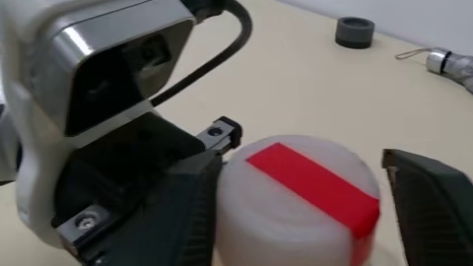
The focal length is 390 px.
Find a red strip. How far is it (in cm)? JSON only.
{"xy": [355, 209], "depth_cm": 9.2}
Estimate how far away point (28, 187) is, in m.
0.138
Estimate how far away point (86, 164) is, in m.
0.132
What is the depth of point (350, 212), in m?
0.091
